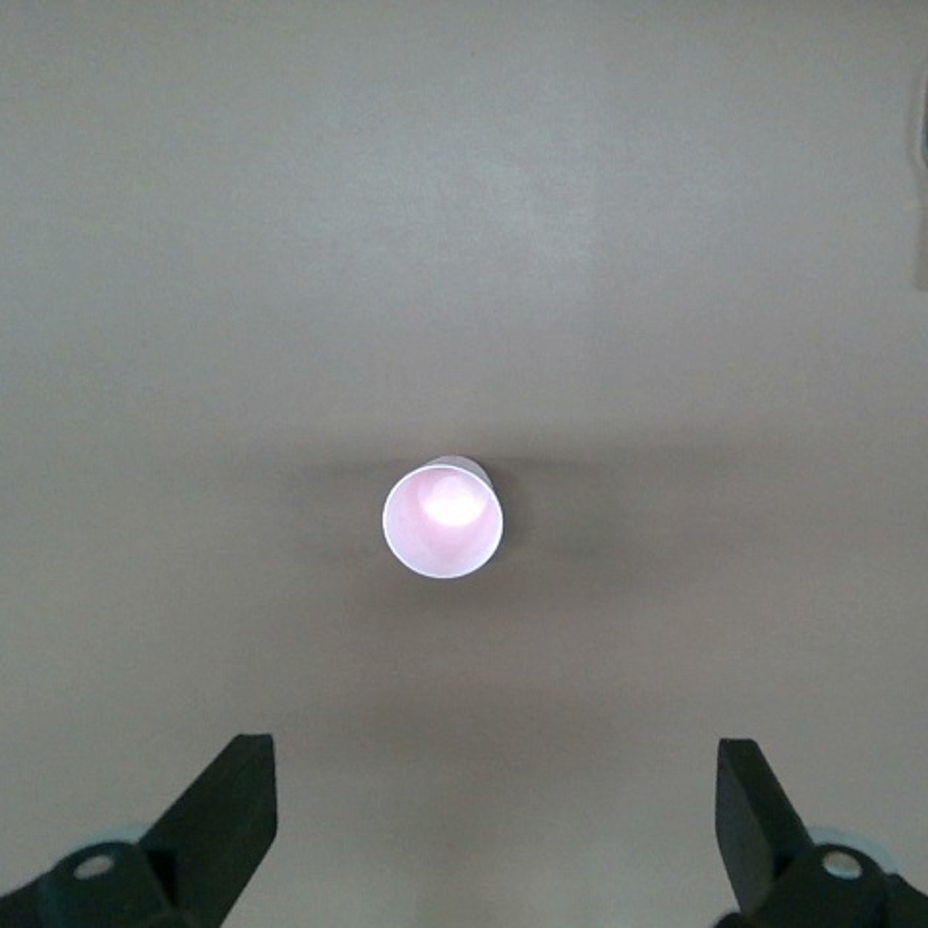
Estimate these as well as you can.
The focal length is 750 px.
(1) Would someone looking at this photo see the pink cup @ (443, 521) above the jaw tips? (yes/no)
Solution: Yes.
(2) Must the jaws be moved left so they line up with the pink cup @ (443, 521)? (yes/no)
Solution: yes
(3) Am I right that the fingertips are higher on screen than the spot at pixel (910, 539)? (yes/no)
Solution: No.
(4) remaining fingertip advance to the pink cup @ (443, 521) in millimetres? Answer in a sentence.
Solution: Only counting the approach direction, the pink cup @ (443, 521) is forward of the fingertip plane by 394mm.
